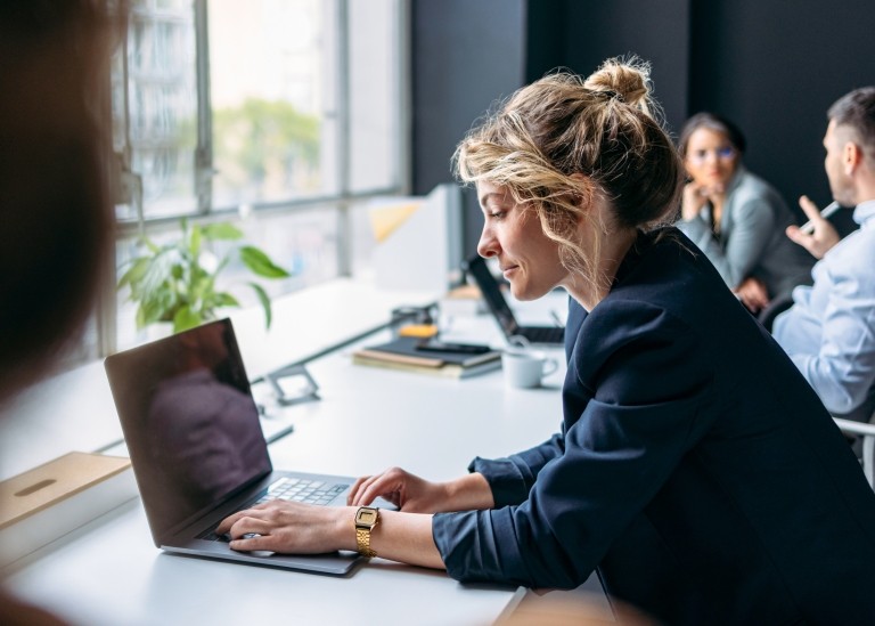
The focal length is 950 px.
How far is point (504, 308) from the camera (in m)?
2.801
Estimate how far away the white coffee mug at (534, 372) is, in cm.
226.2
